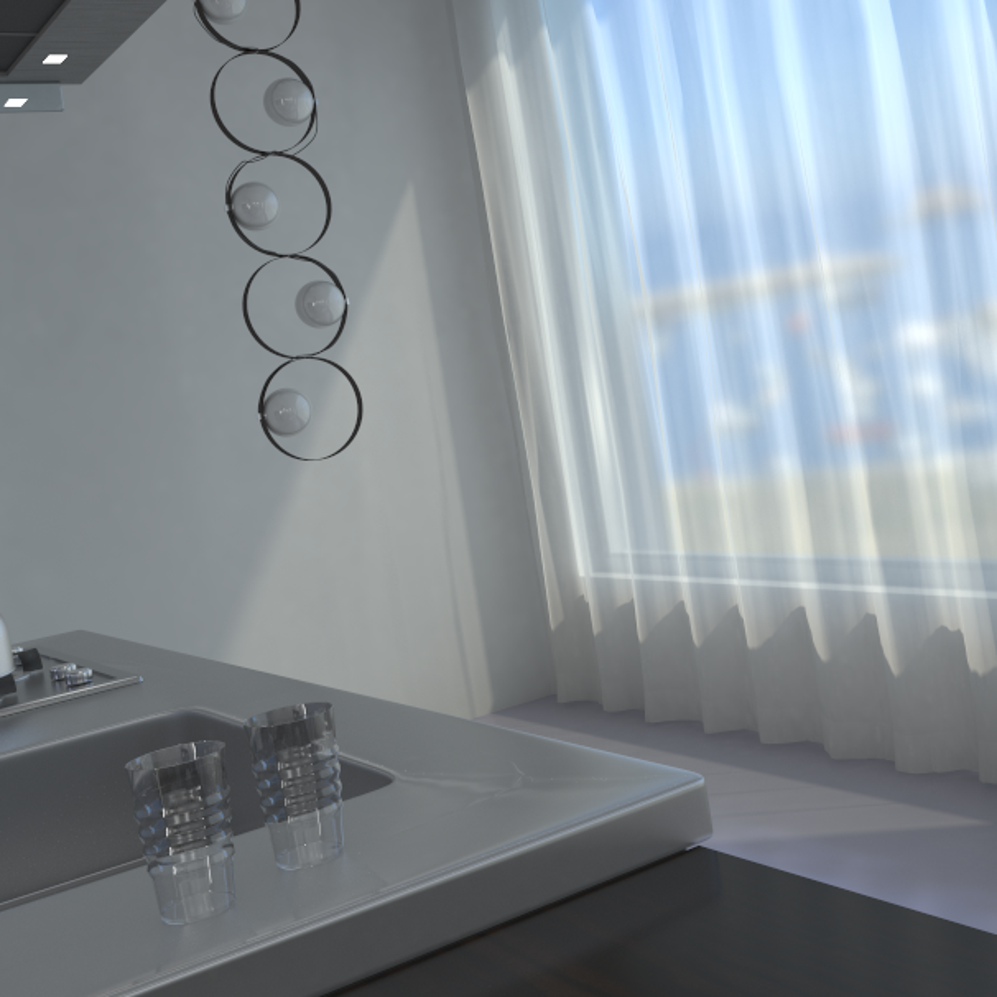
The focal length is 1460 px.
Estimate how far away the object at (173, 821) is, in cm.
110.2
